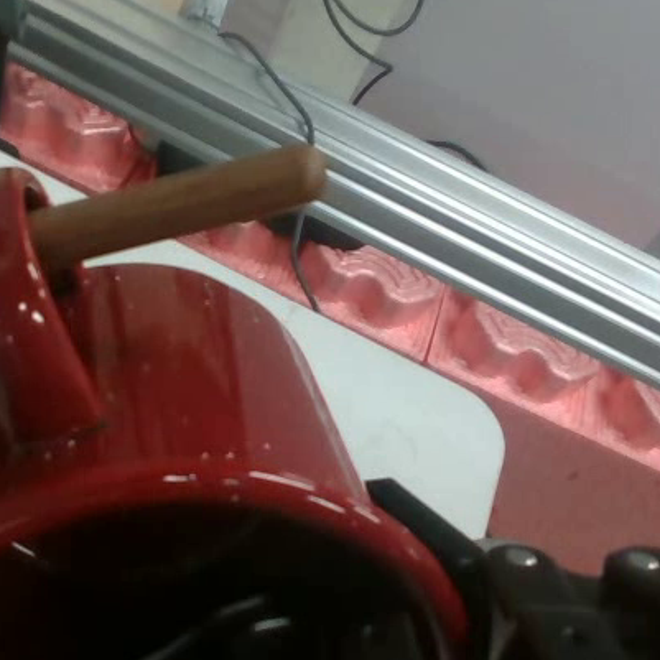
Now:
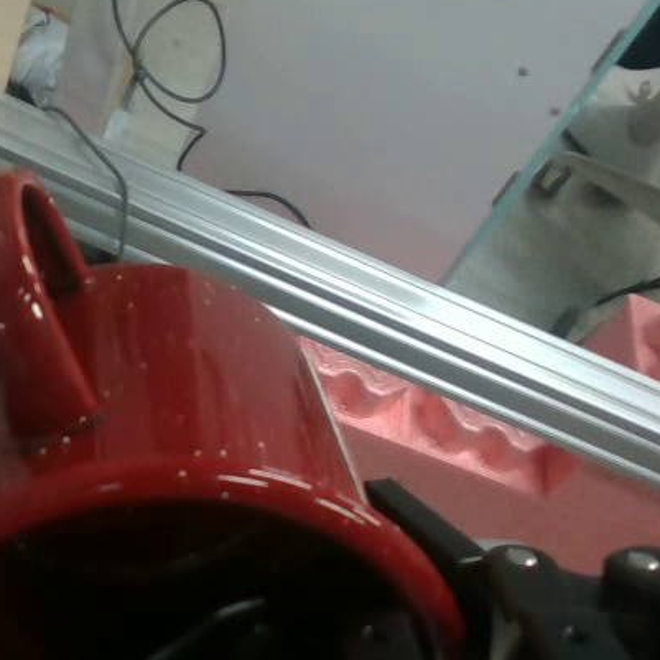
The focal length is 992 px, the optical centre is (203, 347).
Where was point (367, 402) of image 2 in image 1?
[550, 386]
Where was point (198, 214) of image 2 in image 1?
[388, 163]
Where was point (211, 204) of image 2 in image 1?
[403, 152]
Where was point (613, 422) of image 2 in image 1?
out of view
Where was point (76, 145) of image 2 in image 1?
[257, 78]
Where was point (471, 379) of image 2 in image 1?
out of view
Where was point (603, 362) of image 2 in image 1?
out of view
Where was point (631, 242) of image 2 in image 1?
out of view
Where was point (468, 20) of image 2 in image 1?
out of view
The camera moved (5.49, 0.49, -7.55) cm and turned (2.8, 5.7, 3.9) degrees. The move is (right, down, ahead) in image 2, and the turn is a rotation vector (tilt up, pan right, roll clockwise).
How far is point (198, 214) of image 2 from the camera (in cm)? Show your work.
Match in image 1: (388, 163)
Lens distortion: small
Without the rotation = (388, 163) rotated by (-2.8, -5.7, -3.9) degrees = (275, 206)
Shift in x = 275 - 198 = 77 px
Pixels from centre = 275 - 203 = 72 px
Depth = (focal length · move right - pixels from centre · move ahead) / shift = (992 · 5.49 - 72 · (-7.55)) / 77 = (5446.08 - (-543.6)) / 77 = 5989.68 / 77 = 77.8 cm
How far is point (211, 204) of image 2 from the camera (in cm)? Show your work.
Match in image 1: (403, 152)
Lens distortion: small
Without the rotation = (403, 152) rotated by (-2.8, -5.7, -3.9) degrees = (289, 195)
Shift in x = 289 - 211 = 78 px
Pixels from centre = 289 - 203 = 86 px
Depth = (focal length · move right - pixels from centre · move ahead) / shift = (992 · 5.49 - 86 · (-7.55)) / 78 = (5446.08 - (-649.3)) / 78 = 6095.38 / 78 = 78.1 cm
